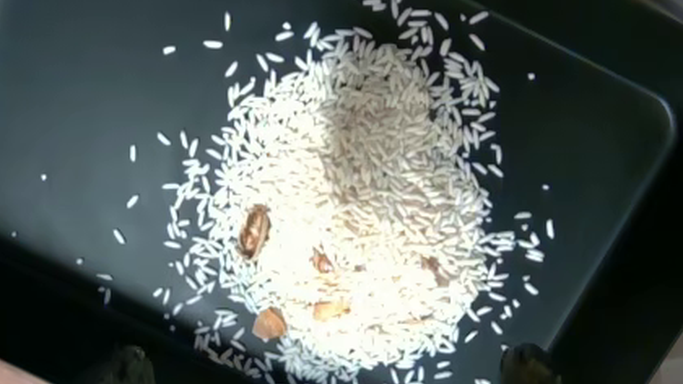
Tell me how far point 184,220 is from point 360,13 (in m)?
0.102

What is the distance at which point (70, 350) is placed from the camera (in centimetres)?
18.7

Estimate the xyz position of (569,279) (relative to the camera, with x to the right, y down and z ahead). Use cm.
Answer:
(8.7, 3.3, 20.5)

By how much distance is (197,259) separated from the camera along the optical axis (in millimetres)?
206

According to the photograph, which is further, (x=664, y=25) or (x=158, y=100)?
(x=158, y=100)

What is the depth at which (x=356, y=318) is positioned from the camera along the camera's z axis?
20.5 centimetres

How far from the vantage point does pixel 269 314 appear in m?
0.208

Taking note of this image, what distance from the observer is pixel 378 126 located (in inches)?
7.62

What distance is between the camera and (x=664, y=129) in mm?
195

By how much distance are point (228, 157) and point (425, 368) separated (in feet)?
0.374

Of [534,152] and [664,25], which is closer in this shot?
[664,25]

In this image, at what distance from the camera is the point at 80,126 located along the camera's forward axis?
198 mm

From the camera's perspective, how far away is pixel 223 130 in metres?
0.196

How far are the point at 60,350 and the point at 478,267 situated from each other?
0.513 feet

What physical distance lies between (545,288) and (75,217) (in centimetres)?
18.6

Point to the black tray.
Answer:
(43, 87)

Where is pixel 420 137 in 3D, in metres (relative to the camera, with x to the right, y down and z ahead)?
(0.029, -0.020, 0.194)
